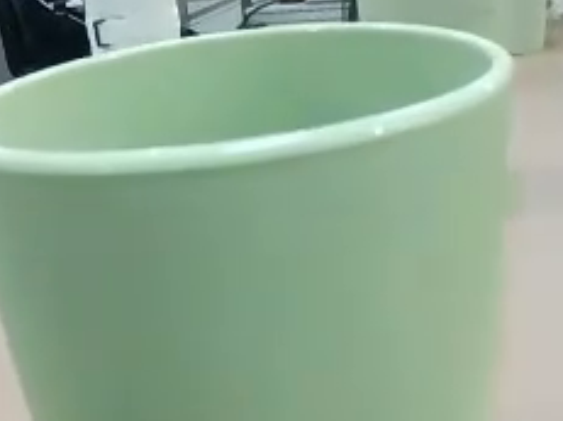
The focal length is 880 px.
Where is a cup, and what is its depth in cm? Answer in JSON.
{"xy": [257, 371], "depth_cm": 11.0}
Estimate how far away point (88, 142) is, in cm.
16.3
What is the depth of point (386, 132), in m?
0.10
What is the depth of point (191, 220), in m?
0.10
